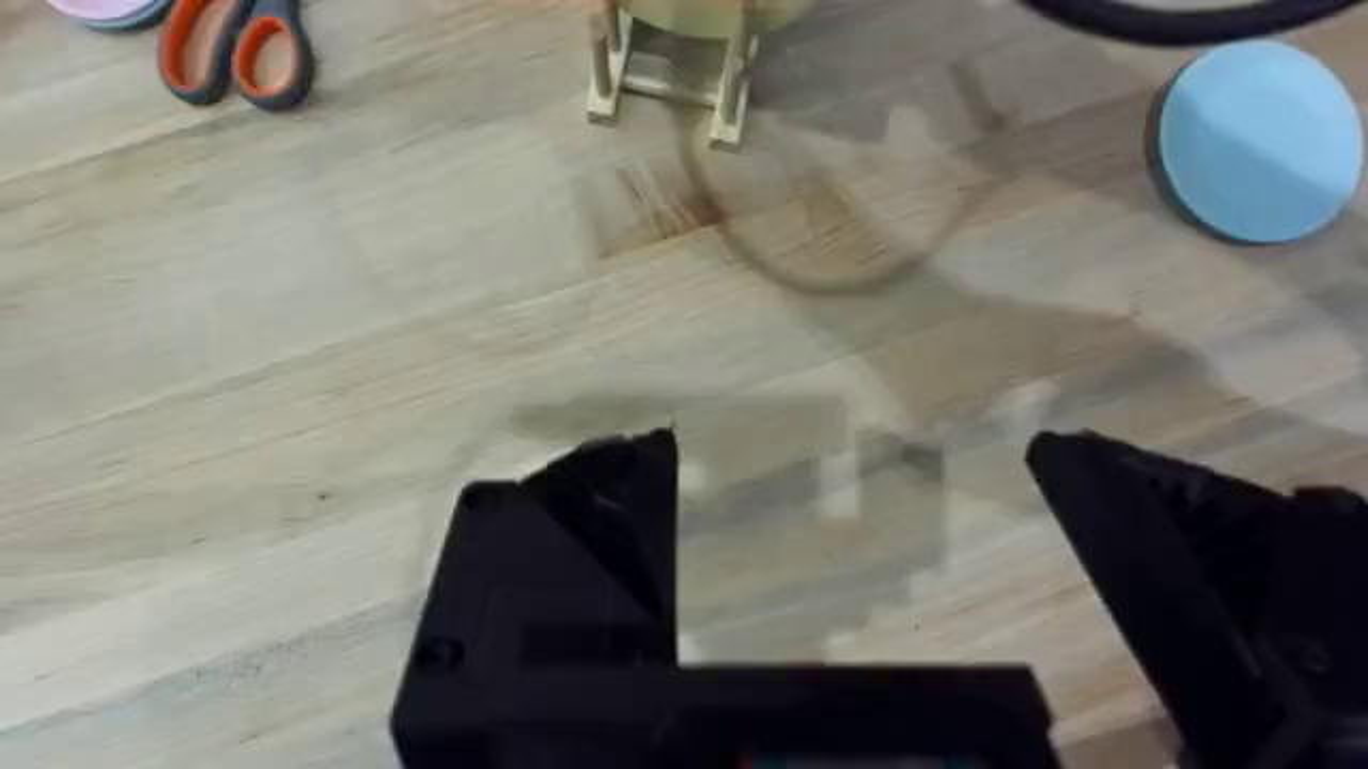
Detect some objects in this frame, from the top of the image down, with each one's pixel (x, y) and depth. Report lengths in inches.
1. orange and gray scissors: [261, 48]; 16.5 in
2. small wooden stand: [629, 54]; 16.9 in
3. light blue round lid: [1260, 142]; 17.0 in

